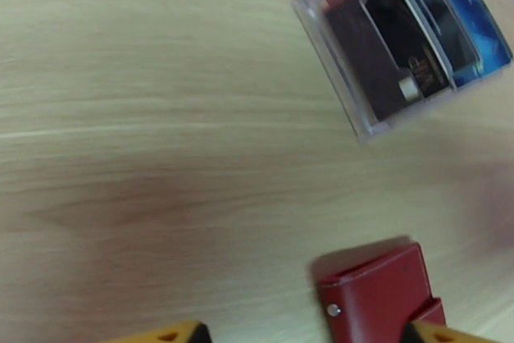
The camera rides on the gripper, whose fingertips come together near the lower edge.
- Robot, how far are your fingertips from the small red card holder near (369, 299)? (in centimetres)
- 8.9 centimetres
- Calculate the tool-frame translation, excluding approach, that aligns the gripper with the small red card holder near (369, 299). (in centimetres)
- right by 3.4 centimetres, down by 5.5 centimetres
